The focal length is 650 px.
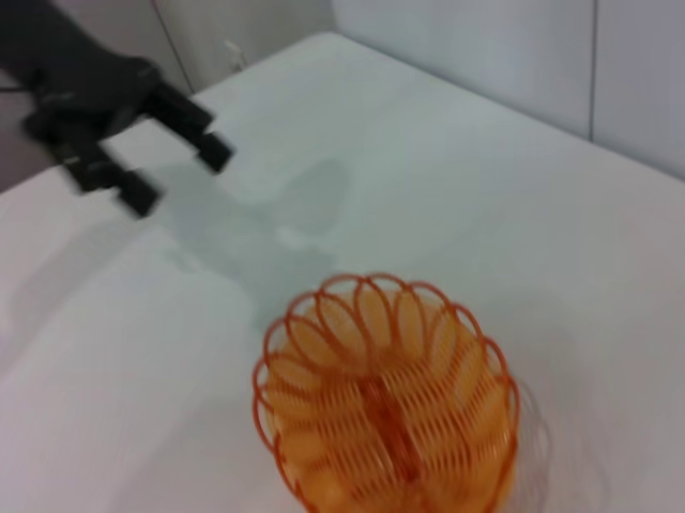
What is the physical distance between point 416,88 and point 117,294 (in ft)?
1.225

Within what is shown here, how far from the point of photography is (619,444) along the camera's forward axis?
0.357m

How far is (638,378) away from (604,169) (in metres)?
0.210

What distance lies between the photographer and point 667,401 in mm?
375

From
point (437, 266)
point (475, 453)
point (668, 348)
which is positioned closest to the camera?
point (475, 453)

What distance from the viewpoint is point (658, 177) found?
1.691 ft

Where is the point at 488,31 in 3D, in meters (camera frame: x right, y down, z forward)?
(0.128, -0.210, 0.603)

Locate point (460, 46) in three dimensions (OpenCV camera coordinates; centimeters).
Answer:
(11.1, -21.2, 64.9)

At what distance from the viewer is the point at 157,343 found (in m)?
0.494

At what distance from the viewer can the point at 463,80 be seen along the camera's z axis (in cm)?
67.5

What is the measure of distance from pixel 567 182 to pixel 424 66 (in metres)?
0.259

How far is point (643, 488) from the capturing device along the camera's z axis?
13.23 inches

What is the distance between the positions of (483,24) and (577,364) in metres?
0.346

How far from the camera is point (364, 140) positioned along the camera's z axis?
644mm

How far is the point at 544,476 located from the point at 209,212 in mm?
383

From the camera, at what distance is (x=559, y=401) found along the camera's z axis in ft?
1.273

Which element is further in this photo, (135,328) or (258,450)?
(135,328)

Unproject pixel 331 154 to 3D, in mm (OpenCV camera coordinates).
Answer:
(-18, -103, 637)

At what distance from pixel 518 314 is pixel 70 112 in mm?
304

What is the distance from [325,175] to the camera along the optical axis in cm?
61.3

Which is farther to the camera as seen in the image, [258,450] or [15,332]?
[15,332]

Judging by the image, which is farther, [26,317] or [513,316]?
[26,317]

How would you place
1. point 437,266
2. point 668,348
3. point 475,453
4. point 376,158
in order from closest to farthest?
1. point 475,453
2. point 668,348
3. point 437,266
4. point 376,158
